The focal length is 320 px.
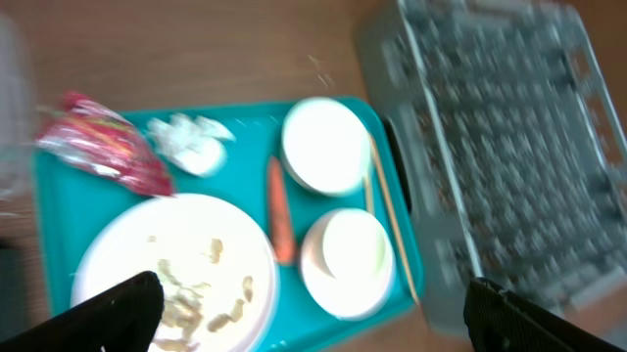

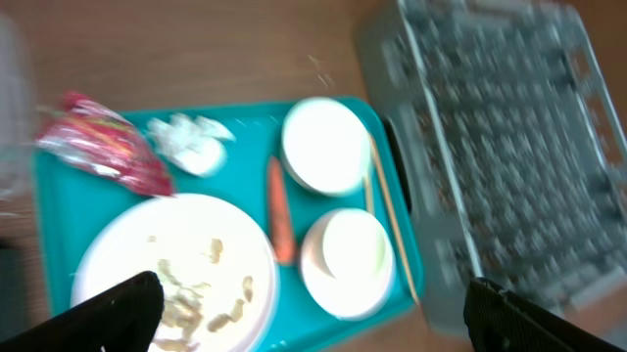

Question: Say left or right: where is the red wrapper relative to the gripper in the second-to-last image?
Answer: Left

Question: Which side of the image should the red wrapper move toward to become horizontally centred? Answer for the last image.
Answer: Right

